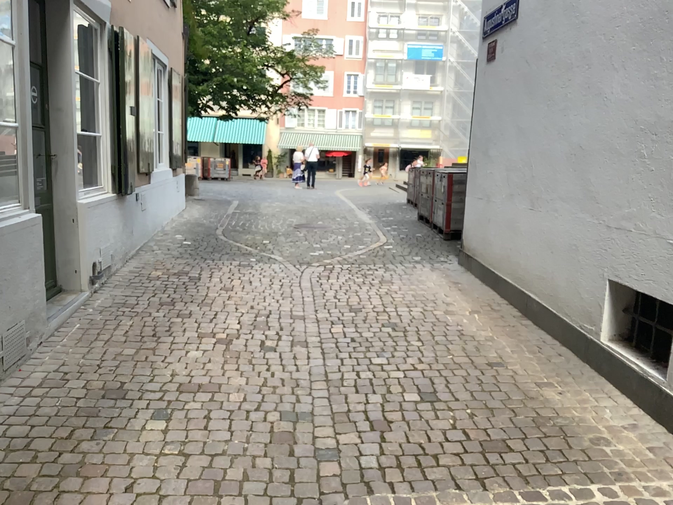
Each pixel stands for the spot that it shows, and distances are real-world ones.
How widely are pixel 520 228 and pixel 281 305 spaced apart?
6.77ft

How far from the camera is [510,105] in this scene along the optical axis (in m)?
4.94

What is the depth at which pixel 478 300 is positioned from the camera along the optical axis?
498 cm

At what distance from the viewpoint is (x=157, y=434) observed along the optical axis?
2.58 meters

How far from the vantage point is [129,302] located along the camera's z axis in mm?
4496

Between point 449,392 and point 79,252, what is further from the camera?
point 79,252

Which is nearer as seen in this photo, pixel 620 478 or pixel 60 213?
pixel 620 478

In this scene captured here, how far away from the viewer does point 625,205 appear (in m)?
3.18

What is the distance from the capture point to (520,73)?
472cm

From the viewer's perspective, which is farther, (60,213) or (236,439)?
(60,213)

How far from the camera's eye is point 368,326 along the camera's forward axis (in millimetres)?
4207

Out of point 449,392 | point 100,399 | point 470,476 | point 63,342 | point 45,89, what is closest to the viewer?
point 470,476

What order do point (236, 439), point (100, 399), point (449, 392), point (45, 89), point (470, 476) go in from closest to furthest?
point (470, 476)
point (236, 439)
point (100, 399)
point (449, 392)
point (45, 89)

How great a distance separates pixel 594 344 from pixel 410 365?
1.13 metres

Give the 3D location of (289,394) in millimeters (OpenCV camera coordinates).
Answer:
(-228, 773, 3064)

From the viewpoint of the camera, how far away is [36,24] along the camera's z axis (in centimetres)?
387

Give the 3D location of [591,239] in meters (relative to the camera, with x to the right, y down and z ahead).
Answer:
(1.63, -0.08, 3.52)

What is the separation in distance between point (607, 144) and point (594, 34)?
748mm

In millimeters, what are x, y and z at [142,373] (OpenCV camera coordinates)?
(-1078, 688, 3205)

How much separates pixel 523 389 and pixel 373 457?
1.14 meters

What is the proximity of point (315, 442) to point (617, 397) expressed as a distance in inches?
67.6

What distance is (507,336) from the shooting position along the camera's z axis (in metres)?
4.02

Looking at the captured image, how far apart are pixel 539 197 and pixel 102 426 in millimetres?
3348
